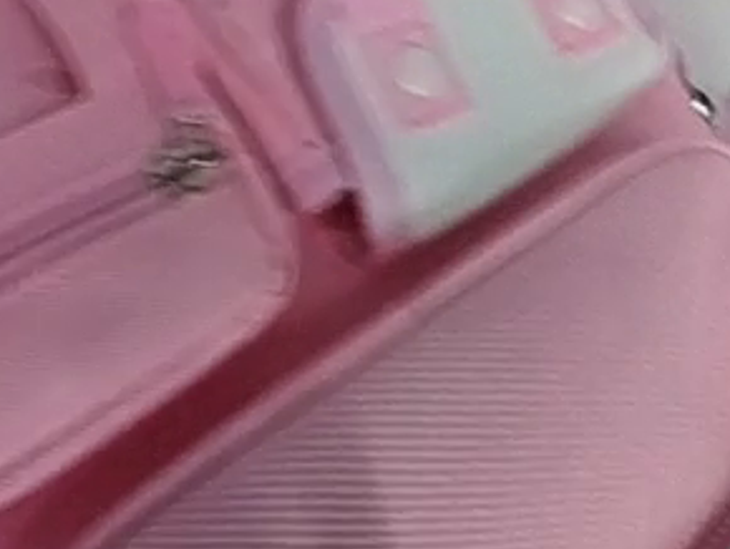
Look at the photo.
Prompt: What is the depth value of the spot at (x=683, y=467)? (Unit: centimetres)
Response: I'd say 19.0 cm.

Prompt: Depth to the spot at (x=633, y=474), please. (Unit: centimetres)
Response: The depth is 18.3 cm.

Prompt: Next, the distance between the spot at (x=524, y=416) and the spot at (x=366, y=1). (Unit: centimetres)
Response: It's about 10.0 cm.

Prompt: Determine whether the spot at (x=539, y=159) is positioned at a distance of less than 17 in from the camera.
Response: Yes.

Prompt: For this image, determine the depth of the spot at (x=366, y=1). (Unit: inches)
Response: The spot at (x=366, y=1) sits about 7.6 in away.

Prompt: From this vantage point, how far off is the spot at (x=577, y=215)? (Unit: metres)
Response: The camera is 0.195 m from the spot at (x=577, y=215).

